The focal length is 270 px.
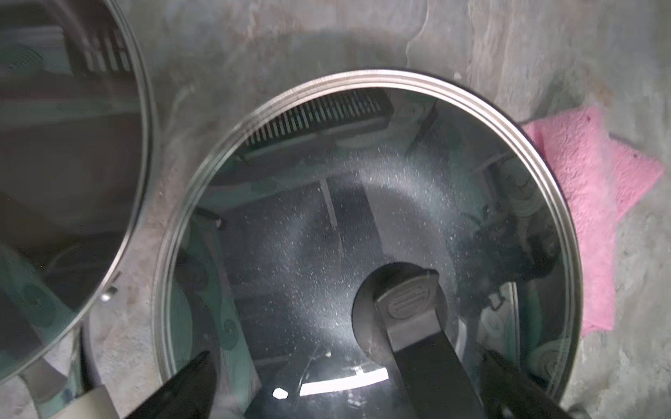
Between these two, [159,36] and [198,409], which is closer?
[198,409]

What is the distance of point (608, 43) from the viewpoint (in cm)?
29.0

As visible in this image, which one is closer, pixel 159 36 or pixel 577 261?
pixel 577 261

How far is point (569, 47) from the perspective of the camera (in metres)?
0.29

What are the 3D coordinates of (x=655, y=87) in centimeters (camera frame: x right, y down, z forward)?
(37.2, -13.2, 29.4)

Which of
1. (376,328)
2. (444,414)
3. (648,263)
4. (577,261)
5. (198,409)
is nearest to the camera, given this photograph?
(198,409)

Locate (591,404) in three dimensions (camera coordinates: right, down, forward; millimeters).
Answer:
(295, 210, 298)

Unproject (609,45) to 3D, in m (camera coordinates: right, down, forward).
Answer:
(0.311, -0.174, 0.290)

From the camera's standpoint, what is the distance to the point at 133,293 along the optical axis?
0.874 feet

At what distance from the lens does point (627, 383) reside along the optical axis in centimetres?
30.1

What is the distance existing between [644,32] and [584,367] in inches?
14.46

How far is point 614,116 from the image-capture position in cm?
29.2

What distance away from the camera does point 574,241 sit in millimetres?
211

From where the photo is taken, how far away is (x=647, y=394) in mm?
303

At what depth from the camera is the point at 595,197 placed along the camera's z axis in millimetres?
263

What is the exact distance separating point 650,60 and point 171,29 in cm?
52.6

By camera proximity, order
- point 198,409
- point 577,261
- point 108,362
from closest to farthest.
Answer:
point 198,409
point 577,261
point 108,362

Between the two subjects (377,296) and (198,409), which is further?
(377,296)

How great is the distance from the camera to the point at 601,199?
10.35 inches

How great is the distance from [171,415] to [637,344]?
1.534ft

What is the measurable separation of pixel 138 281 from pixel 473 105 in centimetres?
32.9

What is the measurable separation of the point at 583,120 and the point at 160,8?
46.0 centimetres

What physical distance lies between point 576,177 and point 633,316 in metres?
0.18
